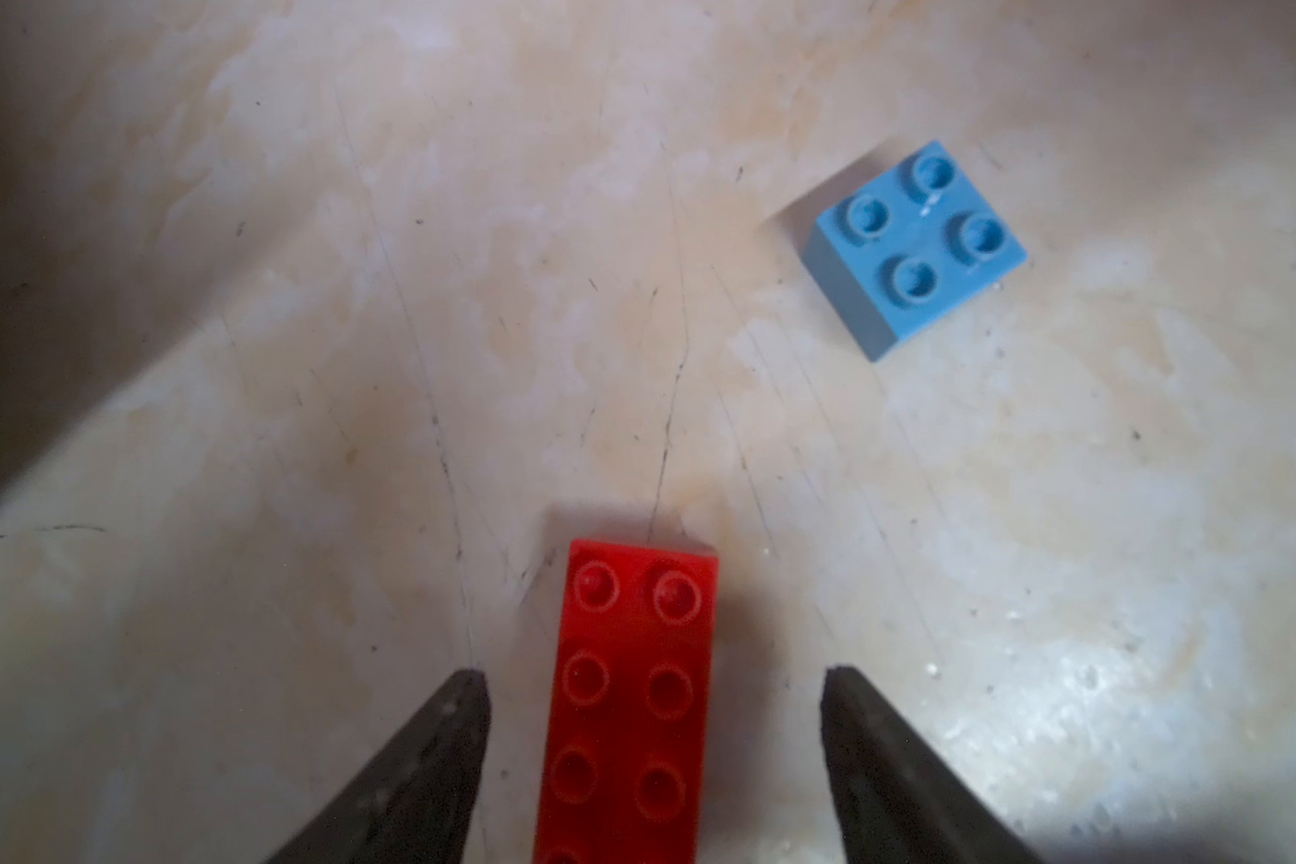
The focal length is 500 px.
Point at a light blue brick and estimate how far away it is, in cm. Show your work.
Location: (915, 242)
Edge pixels: (866, 183), (950, 310)
Size in the image = √((950 - 866)² + (310 - 183)²) = 152 px
Real size ≈ 3.1 cm
Distance from the camera = focal length × real size / size in the image = 500 × 3.1 / 152 = 10.2 cm
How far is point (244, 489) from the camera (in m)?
0.14
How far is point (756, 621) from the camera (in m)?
0.12
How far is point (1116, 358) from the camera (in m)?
0.12
